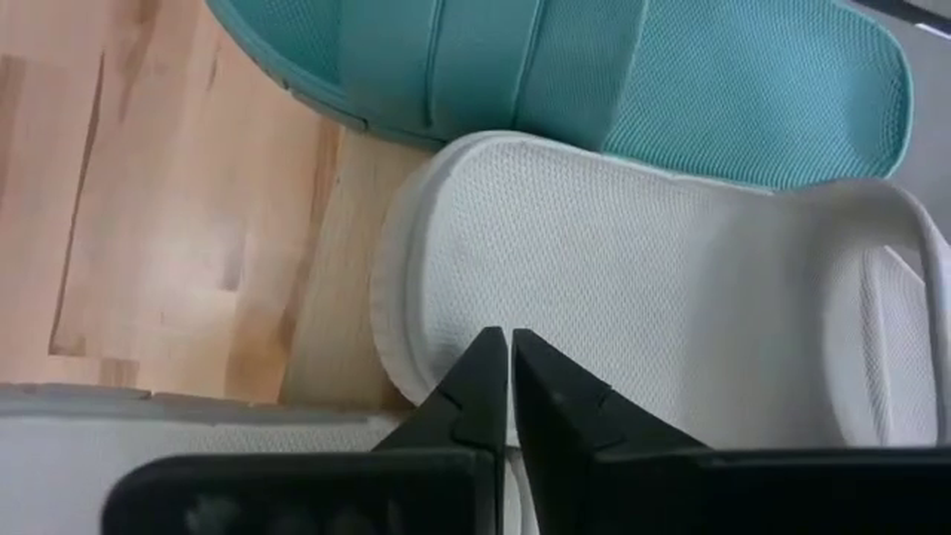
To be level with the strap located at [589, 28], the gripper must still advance 4.3 centimeters.
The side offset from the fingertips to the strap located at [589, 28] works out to 1.9 centimeters to the right.
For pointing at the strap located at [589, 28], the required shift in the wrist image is up.
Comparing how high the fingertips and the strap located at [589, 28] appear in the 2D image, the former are lower.
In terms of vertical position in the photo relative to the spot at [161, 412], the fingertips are further up.
